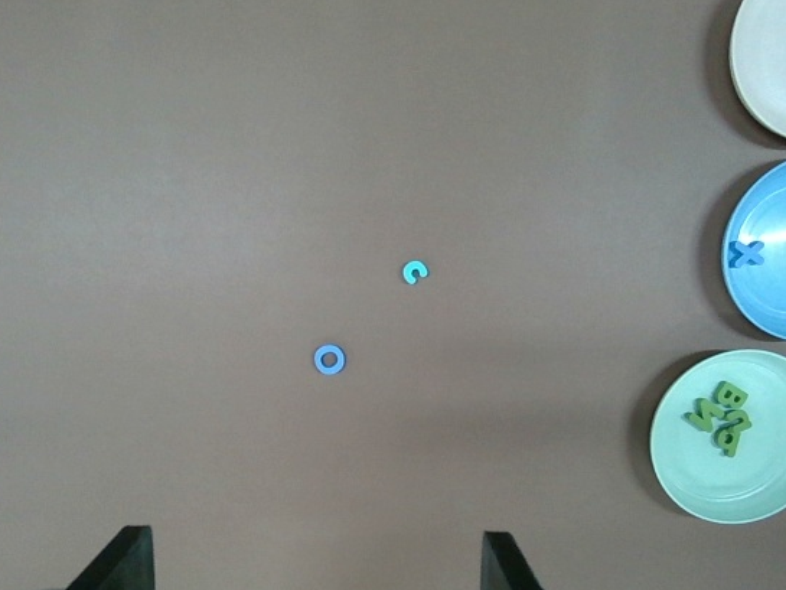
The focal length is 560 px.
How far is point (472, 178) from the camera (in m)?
0.598
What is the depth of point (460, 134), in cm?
59.2
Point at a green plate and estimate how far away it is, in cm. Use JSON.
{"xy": [747, 485], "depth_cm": 63.8}
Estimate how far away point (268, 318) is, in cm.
61.4
